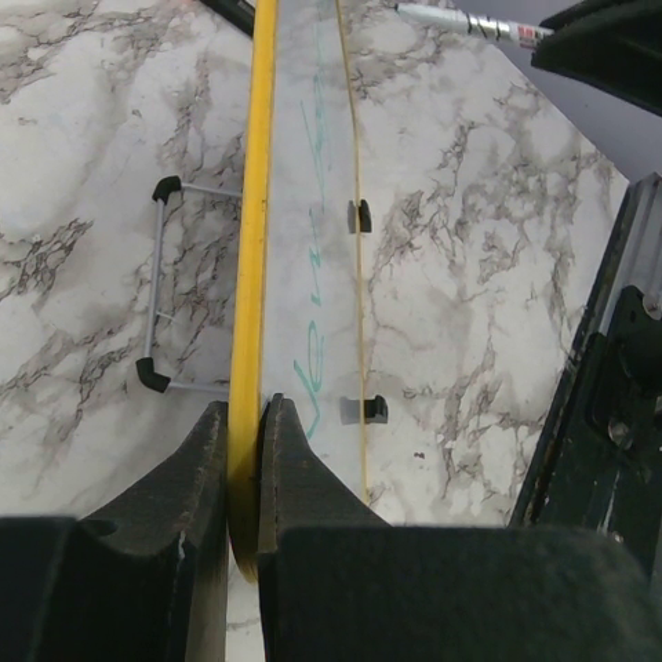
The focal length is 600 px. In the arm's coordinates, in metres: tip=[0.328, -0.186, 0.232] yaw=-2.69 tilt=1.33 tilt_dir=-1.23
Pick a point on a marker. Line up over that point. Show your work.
Marker: pixel (502, 33)
Spot straight below the gripper: (104, 526)
Error right in the image ≈ 0.136 m
Error up in the image ≈ 0.217 m
Image right, in the arm's axes = (cos(yaw), sin(yaw)) = (cos(-2.69), sin(-2.69)) = (-0.900, -0.436)
Image up, in the arm's axes = (-sin(yaw), cos(yaw)) = (0.436, -0.900)
Move = error right * image right + error up * image up = 0.136 * (-0.900, -0.436) + 0.217 * (0.436, -0.900) = (-0.028, -0.255) m
Target = tip + move = (0.328, -0.186) + (-0.028, -0.255) = (0.300, -0.441) m
Length of the move = sqrt((-0.028)^2 + (-0.255)^2) = 0.257 m
Already lined up (within 0.02 m)? 0.257 >= 0.02, so no
